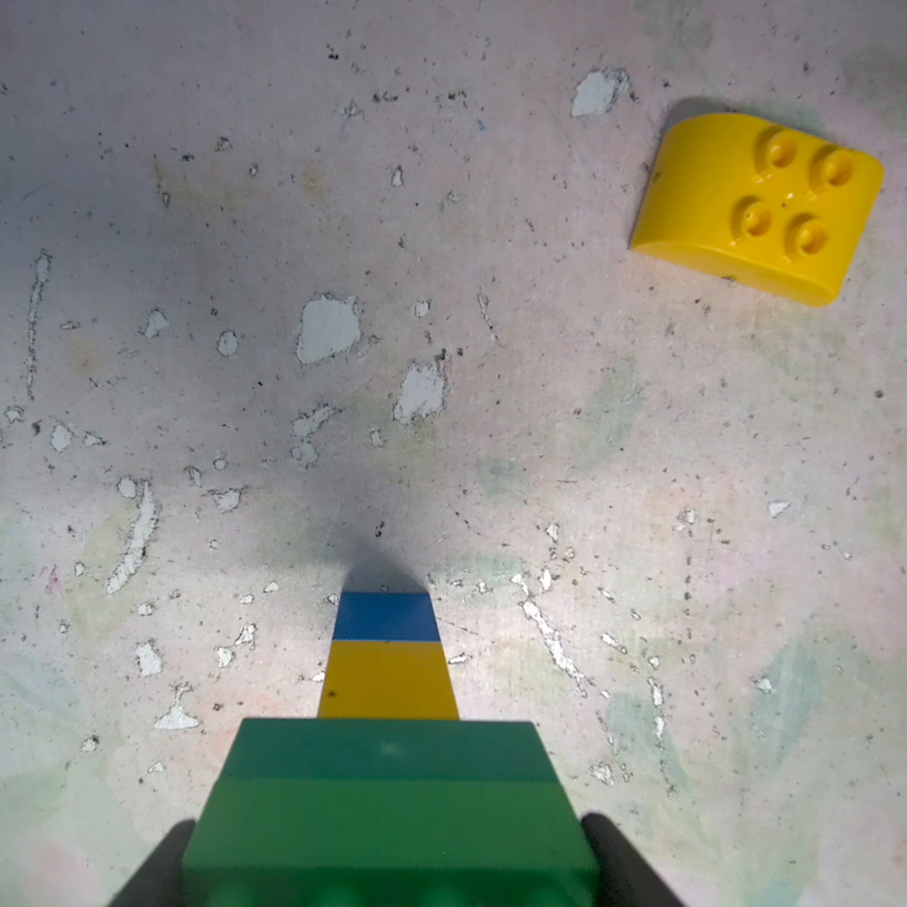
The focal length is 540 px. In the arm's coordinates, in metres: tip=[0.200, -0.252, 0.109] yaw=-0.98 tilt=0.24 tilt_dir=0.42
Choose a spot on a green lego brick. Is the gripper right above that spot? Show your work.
Green lego brick: at (280, 747)
Going straight down, the gripper lands at: (379, 609)
Offset right in the picture ≈ -0.017 m
Offset up in the picture ≈ 0.019 m (as if seen from straight overhead; perspective puts the point's pixel below the landing spot)
Picture right, in the arm's axes = (cos(yaw), sin(yaw)) = (cos(-0.98), sin(-0.98)) = (0.557, -0.830)
Picture up, in the arm's axes = (-sin(yaw), cos(yaw)) = (0.830, 0.557)
Move = offset right × picture right + offset up × picture up = -0.017 × (0.557, -0.830) + 0.019 × (0.830, 0.557) = (0.006, 0.025) m
New position = tip + move = (0.200, -0.252) + (0.006, 0.025) = (0.206, -0.227) m
Distance to move = √(0.006² + 0.025²) = 0.026 m
Lined up (within 0.02 m)? 0.026 ≥ 0.02, so no
